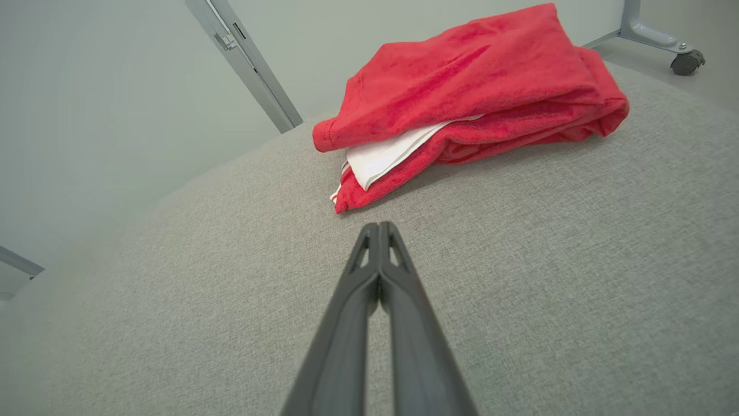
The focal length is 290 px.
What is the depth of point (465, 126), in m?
0.199
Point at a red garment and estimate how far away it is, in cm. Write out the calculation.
Pixel: (467, 97)
Opposite edges: (313, 143), (601, 59)
Apparent size = √((601 - 313)² + (143 - 59)²) = 300 px
True size ≈ 21.6 cm
Depth = focal length × true size / apparent size = 290 × 21.6 / 300 = 20.9 cm
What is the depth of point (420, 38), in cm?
65.7
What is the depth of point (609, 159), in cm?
18.4
